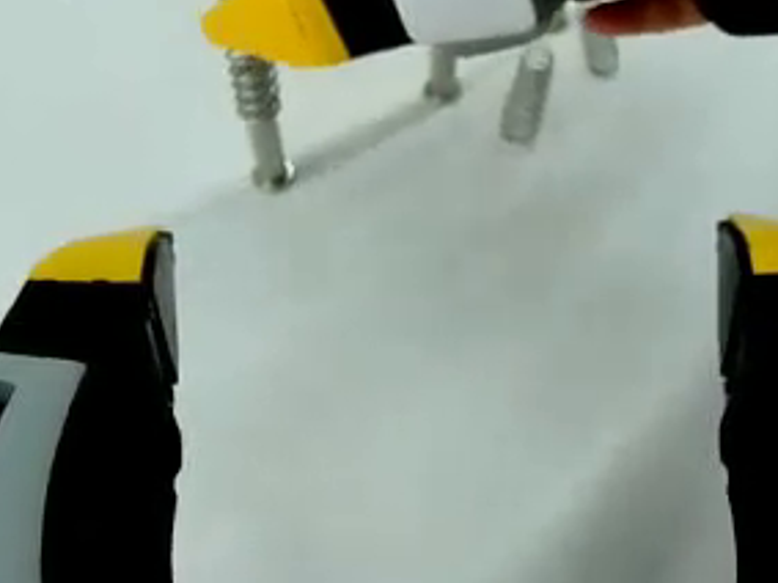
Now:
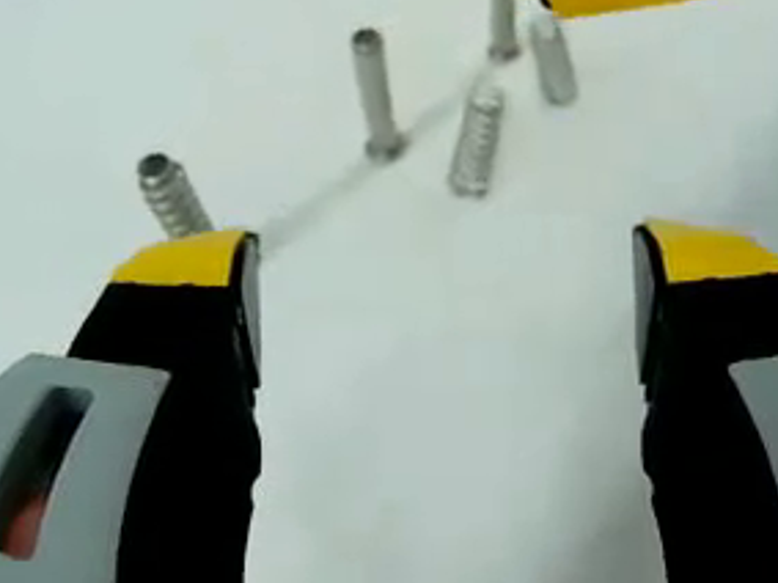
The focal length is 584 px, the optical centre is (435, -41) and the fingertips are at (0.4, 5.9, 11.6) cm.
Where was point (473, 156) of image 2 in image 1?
[524, 109]
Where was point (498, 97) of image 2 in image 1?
[549, 61]
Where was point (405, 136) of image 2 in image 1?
[461, 82]
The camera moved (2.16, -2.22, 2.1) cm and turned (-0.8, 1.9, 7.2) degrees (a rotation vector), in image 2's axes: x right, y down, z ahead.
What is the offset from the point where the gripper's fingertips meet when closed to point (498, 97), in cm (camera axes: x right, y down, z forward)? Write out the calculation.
In image 1: (549, 61)
Lens distortion: small
With the camera's turn undone = (549, 61) rotated by (0.8, -1.9, -7.2) degrees = (540, 38)
Shift in y = 38 − 97 = -59 px
Pixels from centre = 38 − (-41) = 79 px
Depth = (focal length × move down − pixels from centre × move ahead) ÷ shift = (584 × (-2.22) − 79 × 2.1) ÷ (-59) = (-1296.48 − 165.9) ÷ (-59) = -1462.38 ÷ (-59) = 24.8 cm
Right of the camera ≈ 2.8 cm
Down from the camera ≈ 6.0 cm
From the fingertips = (right, down, depth) − fingertips = (2.8, 6.0, 24.8) − (0.4, 5.9, 11.6) = (2.4, 0.1, 13.2) cm
Between the fingers? no
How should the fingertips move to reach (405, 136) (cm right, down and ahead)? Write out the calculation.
In image 1: (461, 82)
Lens distortion: small
With the camera's turn undone = (461, 82) rotated by (0.8, -1.9, -7.2) degrees = (456, 70)
Shift in y = 70 − 136 = -66 px
Pixels from centre = 70 − (-41) = 111 px
Depth = (focal length × move down − pixels from centre × move ahead) ÷ shift = (584 × (-2.22) − 111 × 2.1) ÷ (-66) = (-1296.48 − 233.1) ÷ (-66) = -1529.58 ÷ (-66) = 23.2 cm
Right of the camera ≈ -1.2 cm
Down from the camera ≈ 7.3 cm
From the fingertips = (right, down, depth) − fingertips = (-1.2, 7.3, 23.2) − (0.4, 5.9, 11.6) = (-1.6, 1.4, 11.6) cm
Between the fingers? no
